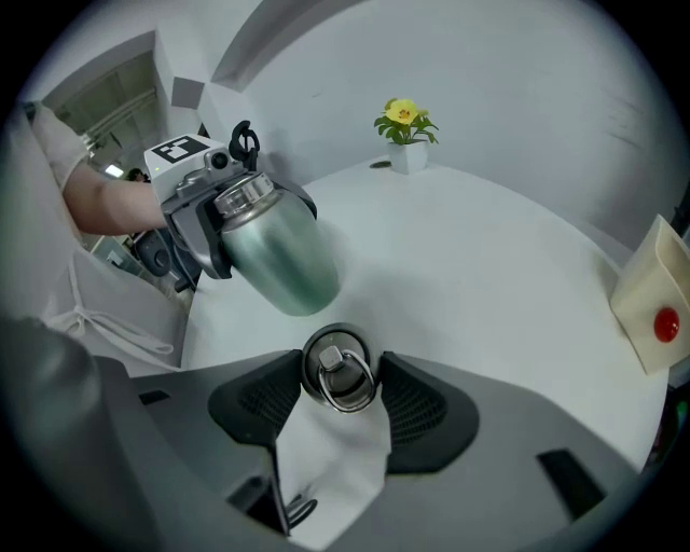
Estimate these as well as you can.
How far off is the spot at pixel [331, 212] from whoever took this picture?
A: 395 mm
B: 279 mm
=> B
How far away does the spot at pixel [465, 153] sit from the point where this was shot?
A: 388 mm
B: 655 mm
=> A
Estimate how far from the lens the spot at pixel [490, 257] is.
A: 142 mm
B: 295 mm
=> A
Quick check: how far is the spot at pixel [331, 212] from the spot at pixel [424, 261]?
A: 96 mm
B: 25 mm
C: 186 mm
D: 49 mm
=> C
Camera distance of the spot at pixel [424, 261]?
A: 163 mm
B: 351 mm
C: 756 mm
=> A
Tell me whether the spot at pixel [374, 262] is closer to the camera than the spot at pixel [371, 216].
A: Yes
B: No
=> A
